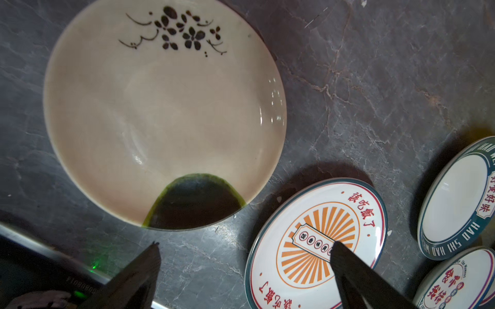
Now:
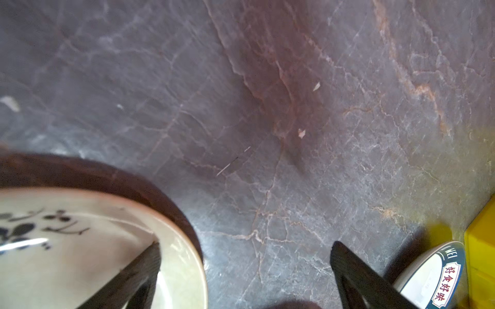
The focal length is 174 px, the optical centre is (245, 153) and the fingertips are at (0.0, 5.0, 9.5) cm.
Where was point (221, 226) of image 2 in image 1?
[304, 74]
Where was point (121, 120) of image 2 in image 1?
out of view
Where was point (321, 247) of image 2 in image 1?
[374, 118]
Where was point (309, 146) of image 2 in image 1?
[369, 16]
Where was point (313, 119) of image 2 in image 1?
out of view
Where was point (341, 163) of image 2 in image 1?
[393, 37]
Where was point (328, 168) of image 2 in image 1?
[382, 40]
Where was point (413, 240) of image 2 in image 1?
[457, 140]
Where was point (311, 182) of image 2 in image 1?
[369, 51]
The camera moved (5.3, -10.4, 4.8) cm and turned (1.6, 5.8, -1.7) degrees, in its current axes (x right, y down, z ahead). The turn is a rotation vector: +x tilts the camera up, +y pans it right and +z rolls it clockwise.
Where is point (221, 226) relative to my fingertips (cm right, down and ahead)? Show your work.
Match in image 1: (304, 74)
Lens distortion: small
Without the rotation = (304, 74) rotated by (-1.6, -5.8, 1.7) degrees = (287, 83)
Shift in y = 83 − 226 = -143 px
Pixels from centre = 83 − 153 = -70 px
Depth = (focal length × move down − pixels from centre × move ahead) / shift = (174 × (-10.4) − (-70) × 4.8) / (-143) = (-1809.6 − (-336)) / (-143) = -1473.6 / (-143) = 10.3 cm
Right of the camera ≈ -1.4 cm
Down from the camera ≈ 4.1 cm
Offset = (right, down, depth) − fingertips = (-1.4, 4.1, 10.3) − (0.0, 5.0, 9.5) = (-1.4, -0.9, 0.8) cm
Between the fingers? maybe
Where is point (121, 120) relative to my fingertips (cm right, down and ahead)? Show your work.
Match in image 1: out of view, so can't triangulate
Depth ≈ 8.0 cm
Right of the camera = (x − centre x) × depth / focal length = (121 − 245) × 8.0 / 174 = -5.7 cm
Down from the camera = (y − centre y) × depth / focal length = (120 − 153) × 8.0 / 174 = -1.5 cm
Offset = (right, down, depth) − fingertips = (-5.7, -1.5, 8.0) − (0.0, 5.0, 9.5) = (-5.7, -6.5, -1.5) cm
Between the fingers? no
